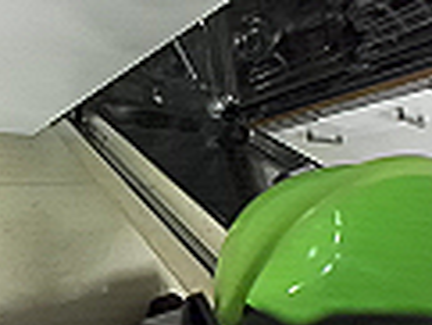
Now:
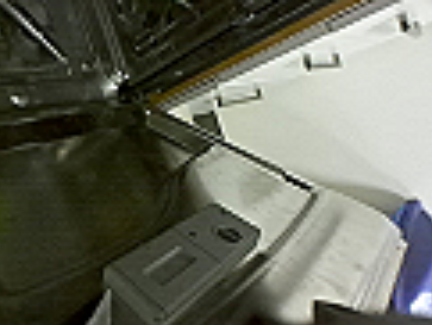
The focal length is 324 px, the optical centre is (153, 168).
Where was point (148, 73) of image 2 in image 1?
[254, 101]
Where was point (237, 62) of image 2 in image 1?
[339, 102]
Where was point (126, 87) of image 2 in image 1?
[232, 110]
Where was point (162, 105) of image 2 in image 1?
[261, 128]
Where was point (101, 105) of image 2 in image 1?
[213, 118]
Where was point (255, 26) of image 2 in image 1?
[363, 76]
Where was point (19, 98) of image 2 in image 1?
[159, 97]
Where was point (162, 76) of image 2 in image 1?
[266, 105]
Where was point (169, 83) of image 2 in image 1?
[272, 111]
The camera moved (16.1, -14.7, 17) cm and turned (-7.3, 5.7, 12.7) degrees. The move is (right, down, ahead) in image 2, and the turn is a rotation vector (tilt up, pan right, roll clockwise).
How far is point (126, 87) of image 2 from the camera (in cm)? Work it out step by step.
Same point in image 1: (232, 110)
Lens distortion: small
Corrected for the turn = (232, 110) rotated by (7.3, -5.7, -12.7) degrees = (181, 55)
Shift in x = 181 - 126 = 55 px
Pixels from centre = 181 - 153 = 28 px
Depth = (focal length * move right - pixels from centre * move ahead) / shift = (324 * 16.1 - 28 * 17) / 55 = (5216.4 - 476) / 55 = 4740.4 / 55 = 86.2 cm
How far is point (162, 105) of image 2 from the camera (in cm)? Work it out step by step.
Same point in image 1: (261, 128)
Lens distortion: small
Corrected for the turn = (261, 128) rotated by (7.3, -5.7, -12.7) degrees = (213, 68)
Shift in x = 213 - 162 = 51 px
Pixels from centre = 213 - 153 = 60 px
Depth = (focal length * move right - pixels from centre * move ahead) / shift = (324 * 16.1 - 60 * 17) / 51 = (5216.4 - 1020) / 51 = 4196.4 / 51 = 82.3 cm
